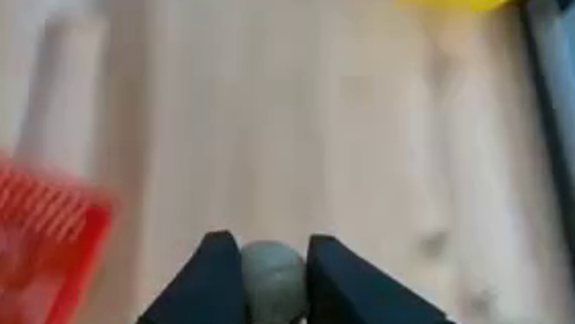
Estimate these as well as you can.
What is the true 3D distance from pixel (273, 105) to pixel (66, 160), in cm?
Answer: approx 15.9 cm
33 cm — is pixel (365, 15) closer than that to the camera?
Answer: Nope.
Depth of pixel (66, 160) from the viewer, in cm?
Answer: It's roughly 42.8 cm from the lens.
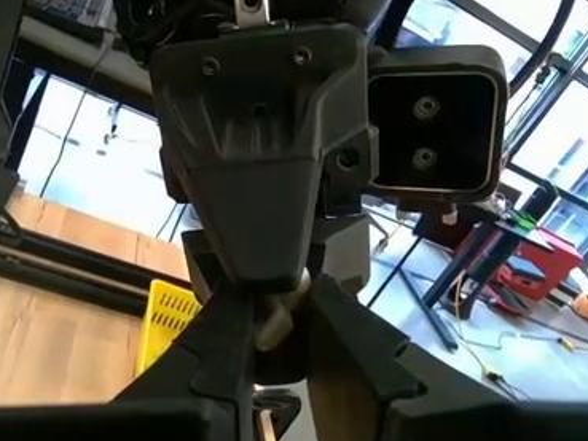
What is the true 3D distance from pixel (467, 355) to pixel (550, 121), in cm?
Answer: approx 208.7 cm
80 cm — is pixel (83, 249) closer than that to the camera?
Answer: Yep.
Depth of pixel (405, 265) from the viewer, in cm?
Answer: It's roughly 375.2 cm from the lens.
